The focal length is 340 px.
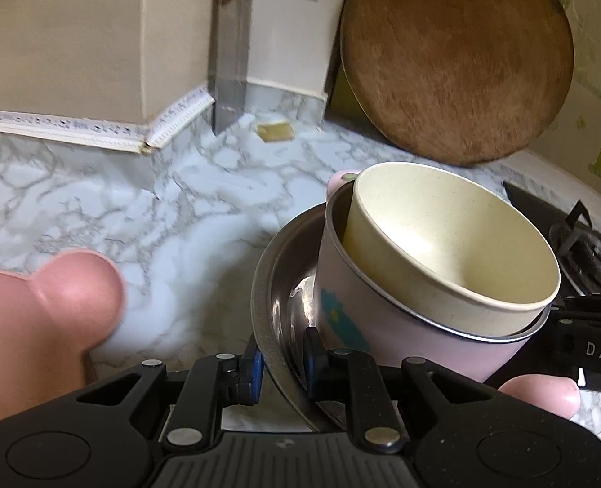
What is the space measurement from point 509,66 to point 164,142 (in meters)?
0.482

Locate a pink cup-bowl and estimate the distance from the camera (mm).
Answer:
(378, 335), 117 mm

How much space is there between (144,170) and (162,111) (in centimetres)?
6.8

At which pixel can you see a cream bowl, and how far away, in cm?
[459,246], 17.8 cm

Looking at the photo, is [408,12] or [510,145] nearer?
[408,12]

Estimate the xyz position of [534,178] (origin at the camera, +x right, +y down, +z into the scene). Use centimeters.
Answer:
(51.8, -14.9, 60.3)

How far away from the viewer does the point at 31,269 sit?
0.236m

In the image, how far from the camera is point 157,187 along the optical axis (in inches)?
13.13

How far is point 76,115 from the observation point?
0.292 m

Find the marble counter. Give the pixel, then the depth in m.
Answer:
[180, 228], 0.309 m

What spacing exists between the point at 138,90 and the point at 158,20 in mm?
71

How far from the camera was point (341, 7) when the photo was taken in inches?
14.96

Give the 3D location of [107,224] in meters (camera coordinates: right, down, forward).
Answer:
(-0.190, -0.021, 0.294)

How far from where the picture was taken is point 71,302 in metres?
0.180

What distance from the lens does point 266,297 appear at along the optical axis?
0.455ft

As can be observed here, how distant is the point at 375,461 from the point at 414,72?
489mm

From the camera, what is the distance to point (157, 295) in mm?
253

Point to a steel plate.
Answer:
[283, 290]

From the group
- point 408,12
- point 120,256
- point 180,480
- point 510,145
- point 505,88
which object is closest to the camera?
point 180,480

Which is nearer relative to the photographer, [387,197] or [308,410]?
[308,410]

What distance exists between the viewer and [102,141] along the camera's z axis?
29.7cm

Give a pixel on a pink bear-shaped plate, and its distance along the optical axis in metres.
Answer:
[18, 313], 0.161 metres
